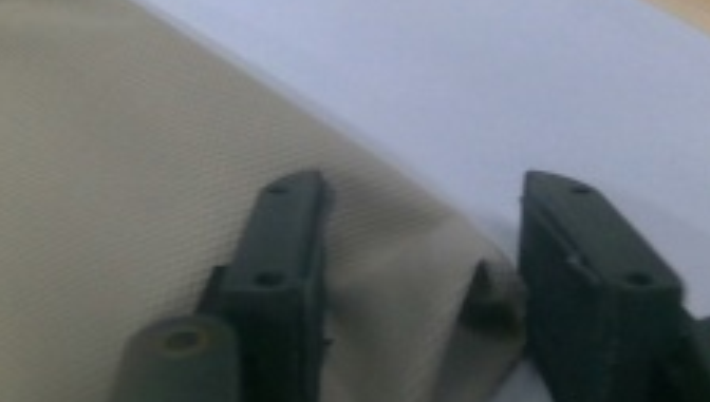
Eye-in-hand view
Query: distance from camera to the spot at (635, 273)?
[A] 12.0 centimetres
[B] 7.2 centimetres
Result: B
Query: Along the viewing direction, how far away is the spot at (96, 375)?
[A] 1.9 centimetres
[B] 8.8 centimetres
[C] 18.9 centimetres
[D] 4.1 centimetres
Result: B
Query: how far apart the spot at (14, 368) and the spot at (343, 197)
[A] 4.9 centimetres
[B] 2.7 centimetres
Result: A
